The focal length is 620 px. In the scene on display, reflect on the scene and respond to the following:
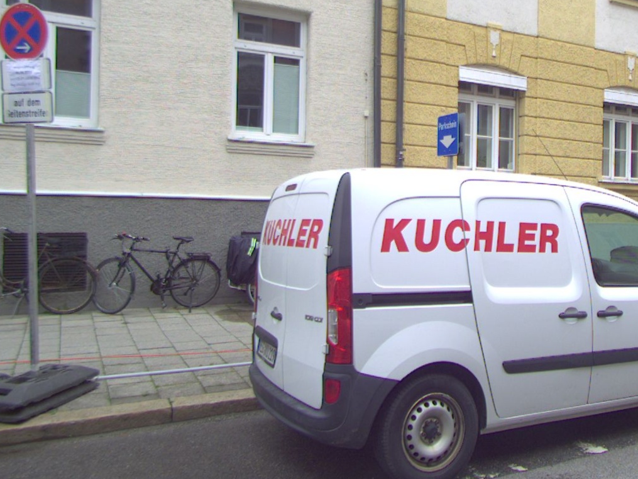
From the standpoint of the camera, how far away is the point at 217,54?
9.31 meters

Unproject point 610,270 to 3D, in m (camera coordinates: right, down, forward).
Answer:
(1.91, 0.20, 3.88)

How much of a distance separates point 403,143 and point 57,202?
5.30 m

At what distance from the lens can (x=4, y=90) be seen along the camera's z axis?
194 inches

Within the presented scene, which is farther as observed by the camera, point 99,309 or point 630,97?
point 630,97

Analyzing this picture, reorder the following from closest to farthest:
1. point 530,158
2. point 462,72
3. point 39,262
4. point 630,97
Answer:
point 39,262 → point 462,72 → point 530,158 → point 630,97

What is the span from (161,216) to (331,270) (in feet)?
20.5

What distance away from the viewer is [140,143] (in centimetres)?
897

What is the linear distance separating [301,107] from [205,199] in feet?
6.90

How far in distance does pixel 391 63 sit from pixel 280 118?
2.10 meters

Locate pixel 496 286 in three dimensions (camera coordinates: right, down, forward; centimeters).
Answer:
(106, 27, 360)

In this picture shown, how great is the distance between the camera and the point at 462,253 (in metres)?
3.55

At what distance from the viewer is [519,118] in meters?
11.4

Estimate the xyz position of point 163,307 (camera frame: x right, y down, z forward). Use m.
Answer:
(-2.05, 0.86, 8.72)

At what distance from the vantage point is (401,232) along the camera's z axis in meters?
3.46

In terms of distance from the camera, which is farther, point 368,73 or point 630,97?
point 630,97

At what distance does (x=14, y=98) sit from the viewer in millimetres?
4848

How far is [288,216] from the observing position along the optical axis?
375cm

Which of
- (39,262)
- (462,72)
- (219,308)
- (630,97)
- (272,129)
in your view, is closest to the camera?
(39,262)

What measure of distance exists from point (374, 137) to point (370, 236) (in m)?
6.93

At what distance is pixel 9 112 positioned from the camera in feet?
16.0

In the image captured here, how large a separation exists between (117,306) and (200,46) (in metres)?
3.69

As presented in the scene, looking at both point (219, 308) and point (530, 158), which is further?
point (530, 158)
